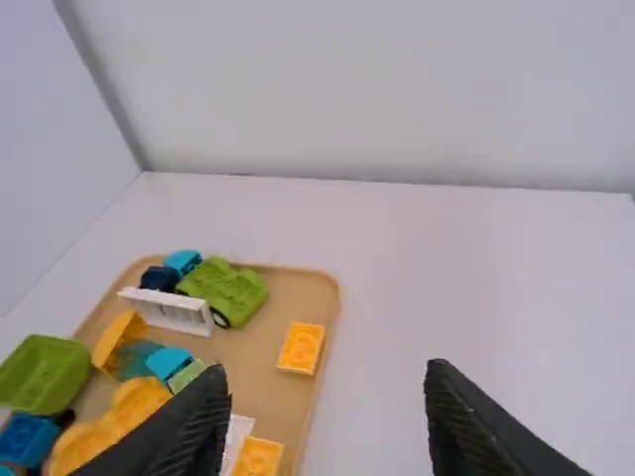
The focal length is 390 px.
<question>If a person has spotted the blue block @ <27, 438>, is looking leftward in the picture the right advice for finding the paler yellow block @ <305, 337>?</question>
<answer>no</answer>
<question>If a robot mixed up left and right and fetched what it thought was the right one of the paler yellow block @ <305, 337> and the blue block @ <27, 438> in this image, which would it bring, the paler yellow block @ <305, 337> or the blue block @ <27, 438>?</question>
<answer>the blue block</answer>
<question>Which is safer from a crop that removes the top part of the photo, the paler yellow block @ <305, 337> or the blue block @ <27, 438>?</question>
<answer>the blue block</answer>
